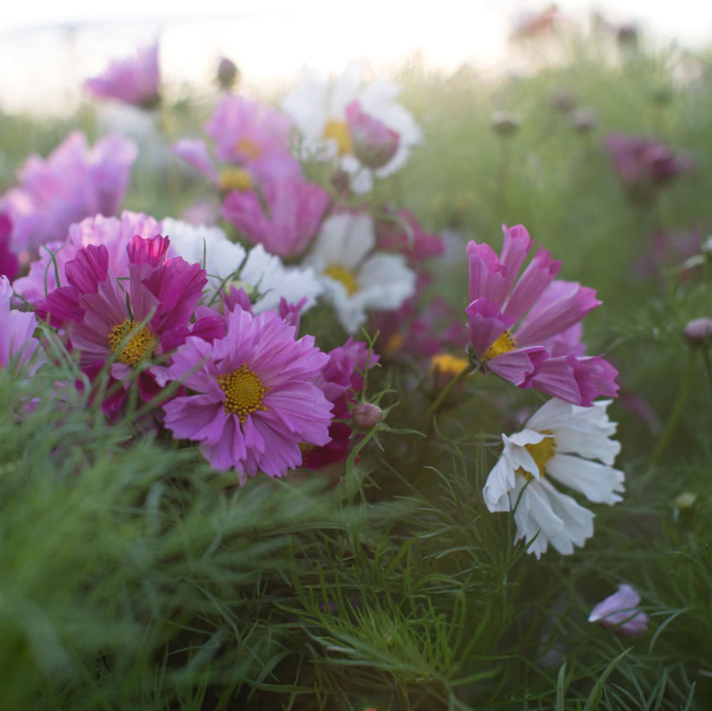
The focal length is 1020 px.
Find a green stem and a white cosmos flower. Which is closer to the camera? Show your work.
Green stem: pixel (675, 410), depth ~ 48.1 cm
White cosmos flower: pixel (242, 268), depth ~ 42.4 cm
Depths: 42.4 < 48.1
Answer: white cosmos flower
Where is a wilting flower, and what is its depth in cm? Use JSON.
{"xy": [536, 322], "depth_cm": 40.4}
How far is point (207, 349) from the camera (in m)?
0.341
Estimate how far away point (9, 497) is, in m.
0.327
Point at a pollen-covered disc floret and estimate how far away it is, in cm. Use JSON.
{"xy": [243, 392], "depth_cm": 35.9}
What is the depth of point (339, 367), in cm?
37.4
